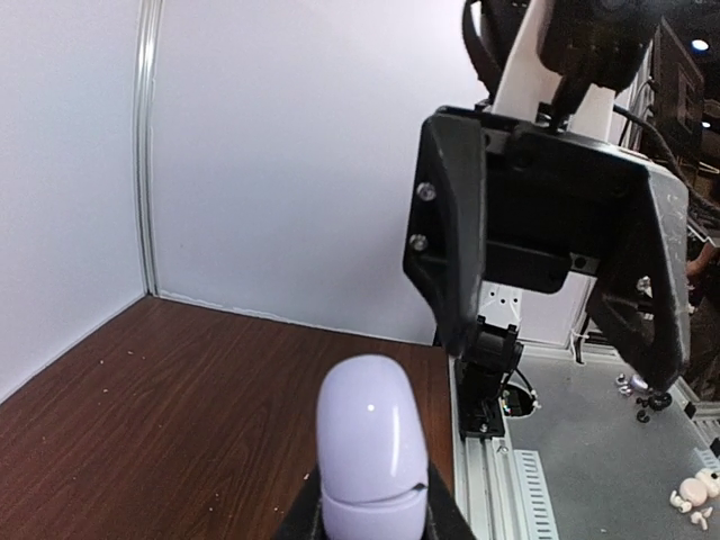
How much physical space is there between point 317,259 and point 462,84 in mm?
447

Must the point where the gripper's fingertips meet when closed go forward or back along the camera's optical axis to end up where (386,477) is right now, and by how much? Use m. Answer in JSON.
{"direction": "back", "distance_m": 0.036}

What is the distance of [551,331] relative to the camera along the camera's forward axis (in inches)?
30.07

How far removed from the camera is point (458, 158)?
107 mm

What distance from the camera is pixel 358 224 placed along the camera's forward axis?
0.736 meters

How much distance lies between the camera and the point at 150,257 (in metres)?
0.819

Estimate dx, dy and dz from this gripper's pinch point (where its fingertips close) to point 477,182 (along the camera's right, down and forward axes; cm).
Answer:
(2.9, -8.1, 0.9)

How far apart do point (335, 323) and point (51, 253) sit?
0.607 metres

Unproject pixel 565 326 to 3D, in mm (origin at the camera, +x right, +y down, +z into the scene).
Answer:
(430, 98, 755)

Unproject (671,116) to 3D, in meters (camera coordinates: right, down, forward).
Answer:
(0.512, -0.282, 0.461)

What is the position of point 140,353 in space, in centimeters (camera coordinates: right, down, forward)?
(-41.9, 13.1, 59.5)

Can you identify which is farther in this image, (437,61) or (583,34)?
(437,61)

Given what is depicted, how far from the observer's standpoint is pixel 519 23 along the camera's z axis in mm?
151

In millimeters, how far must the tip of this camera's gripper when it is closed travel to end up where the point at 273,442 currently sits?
427

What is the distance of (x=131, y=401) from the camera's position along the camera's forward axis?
0.484 meters

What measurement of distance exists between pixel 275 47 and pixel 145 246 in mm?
545

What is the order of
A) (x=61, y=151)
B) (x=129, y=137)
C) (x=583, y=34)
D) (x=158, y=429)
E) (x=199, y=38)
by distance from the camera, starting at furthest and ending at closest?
(x=129, y=137), (x=199, y=38), (x=61, y=151), (x=158, y=429), (x=583, y=34)

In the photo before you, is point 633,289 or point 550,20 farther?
point 633,289

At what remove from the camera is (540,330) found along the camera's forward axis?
768 mm

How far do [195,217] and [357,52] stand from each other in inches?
19.34

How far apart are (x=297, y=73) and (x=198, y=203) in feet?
1.149

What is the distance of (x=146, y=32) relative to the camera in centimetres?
61.7

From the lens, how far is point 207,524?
332 millimetres

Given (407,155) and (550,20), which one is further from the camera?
(407,155)

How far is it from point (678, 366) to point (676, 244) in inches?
1.62

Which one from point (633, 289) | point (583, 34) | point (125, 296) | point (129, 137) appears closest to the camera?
point (583, 34)

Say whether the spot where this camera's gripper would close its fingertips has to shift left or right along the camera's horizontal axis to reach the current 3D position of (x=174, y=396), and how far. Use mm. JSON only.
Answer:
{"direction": "left", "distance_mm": 303}
